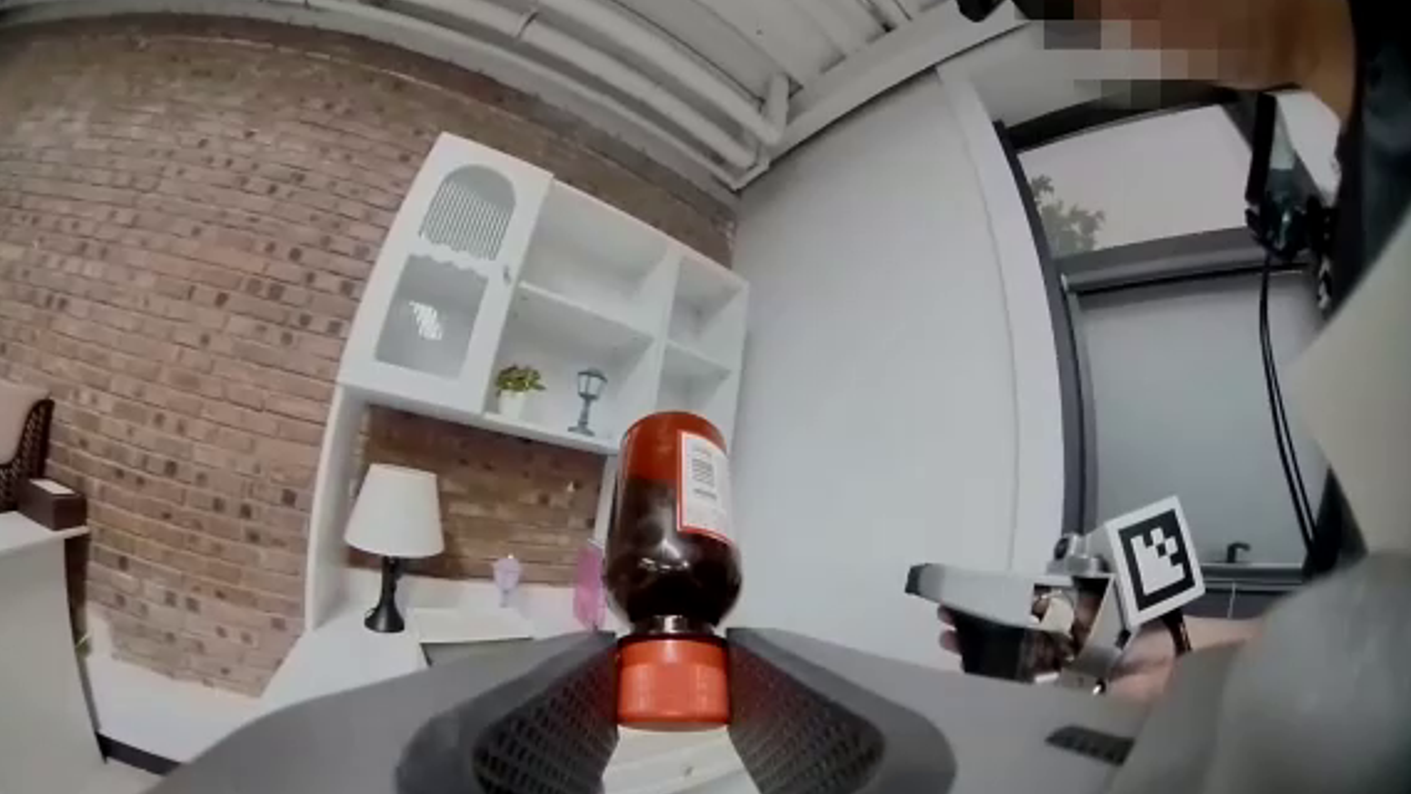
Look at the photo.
Estimate the camera's range to the bottle. Roughly is fine.
The depth is 11cm.
2cm: is the bottle wider than that? True or false?
true
